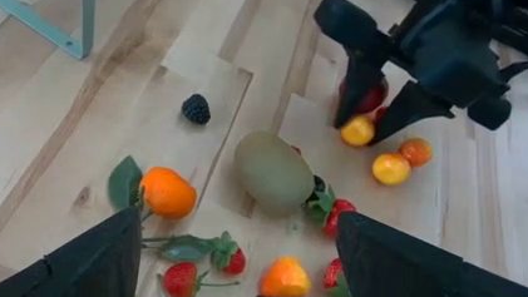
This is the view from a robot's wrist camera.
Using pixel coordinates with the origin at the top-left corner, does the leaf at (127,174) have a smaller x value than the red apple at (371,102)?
yes
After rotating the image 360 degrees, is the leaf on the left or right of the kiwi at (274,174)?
left
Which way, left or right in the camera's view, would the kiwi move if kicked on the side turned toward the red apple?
left
